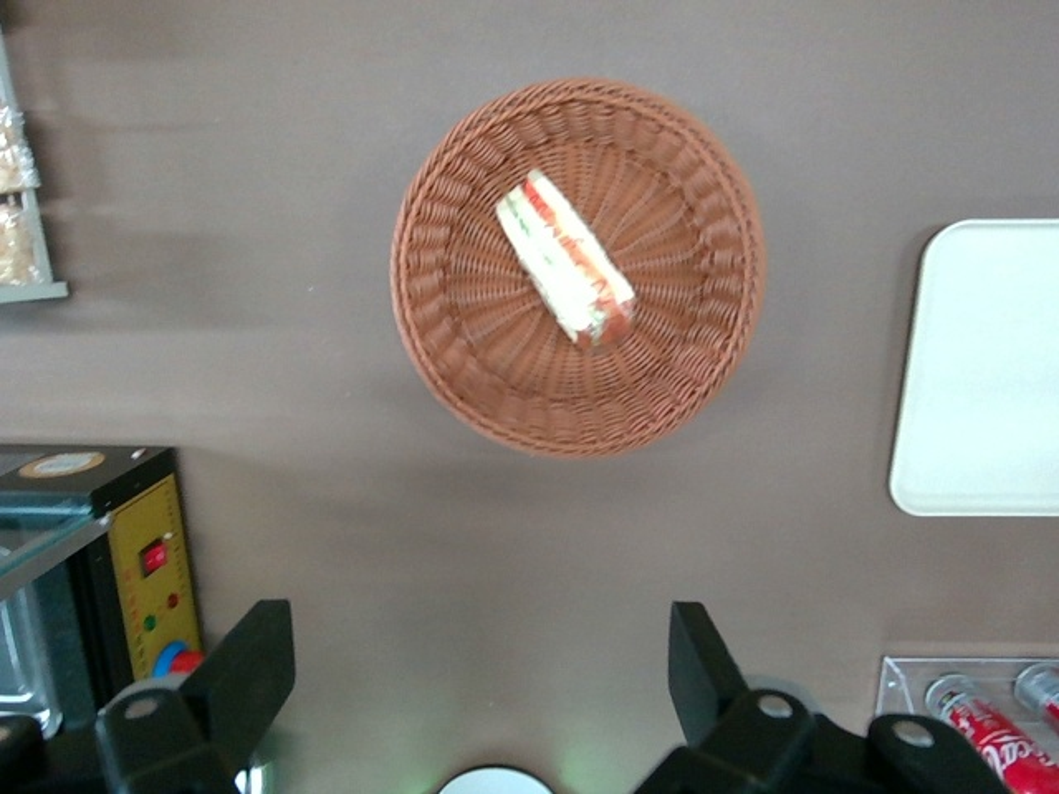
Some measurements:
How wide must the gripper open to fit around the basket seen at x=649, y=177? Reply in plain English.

Maybe 292 mm.

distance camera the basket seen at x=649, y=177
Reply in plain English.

The basket seen at x=649, y=177 sits about 525 mm away.

